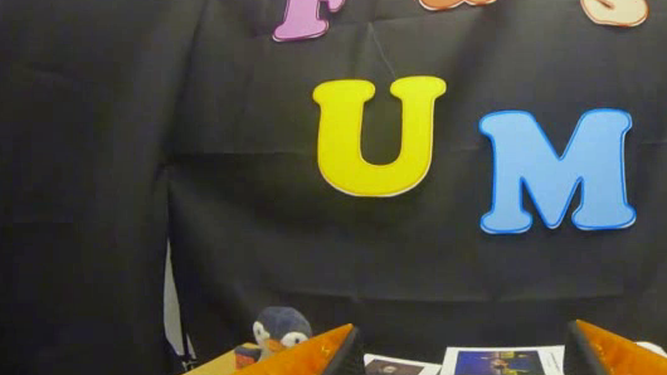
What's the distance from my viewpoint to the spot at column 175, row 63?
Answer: 122 cm
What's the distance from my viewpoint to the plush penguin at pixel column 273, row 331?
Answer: 67 cm
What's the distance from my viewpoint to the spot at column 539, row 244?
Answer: 82 cm
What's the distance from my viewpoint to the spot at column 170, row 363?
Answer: 112 cm
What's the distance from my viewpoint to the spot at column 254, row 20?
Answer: 124 cm
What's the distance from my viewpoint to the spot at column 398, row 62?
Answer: 102 cm
